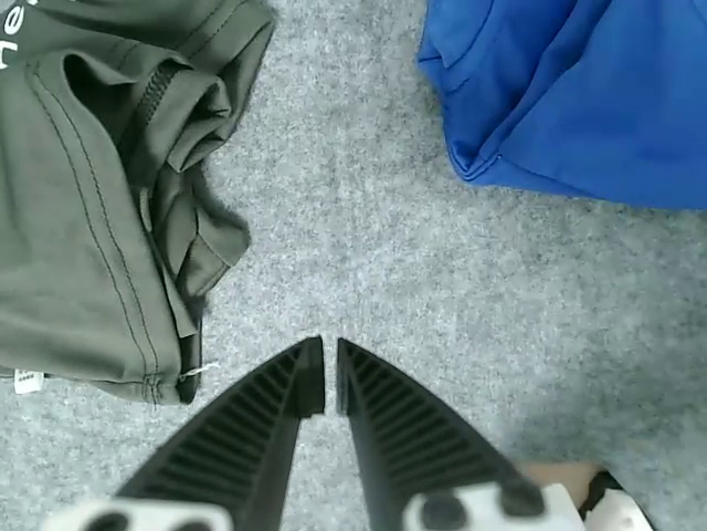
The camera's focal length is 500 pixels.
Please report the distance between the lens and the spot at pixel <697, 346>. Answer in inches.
8.9 in.
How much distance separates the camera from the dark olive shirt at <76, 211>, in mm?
188 mm.
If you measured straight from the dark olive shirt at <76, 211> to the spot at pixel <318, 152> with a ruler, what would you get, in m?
0.100 m.
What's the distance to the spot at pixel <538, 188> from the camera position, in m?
0.203 m.
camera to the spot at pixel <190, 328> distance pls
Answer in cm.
23.4 cm.
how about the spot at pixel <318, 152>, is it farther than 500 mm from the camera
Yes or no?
No.
